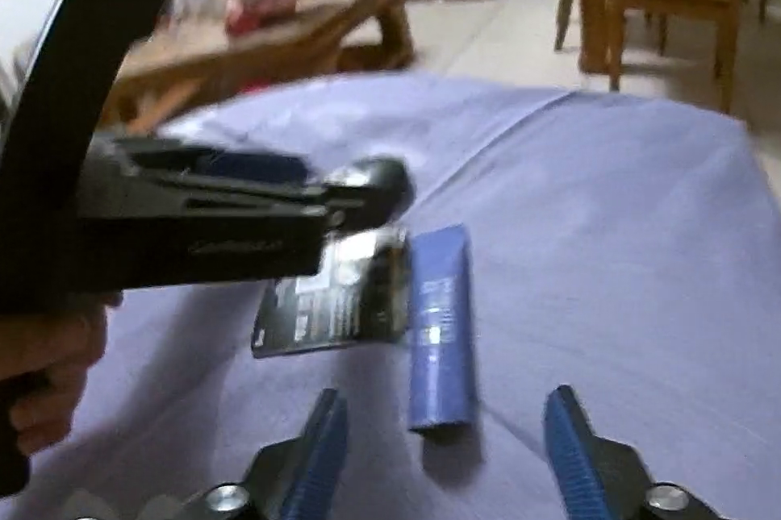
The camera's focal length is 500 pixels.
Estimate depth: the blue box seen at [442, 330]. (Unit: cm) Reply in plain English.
Looks like 17.3 cm.

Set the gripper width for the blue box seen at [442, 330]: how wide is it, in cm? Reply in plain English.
Probably around 2.4 cm.

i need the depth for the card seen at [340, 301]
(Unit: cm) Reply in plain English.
I'd estimate 20.4 cm.

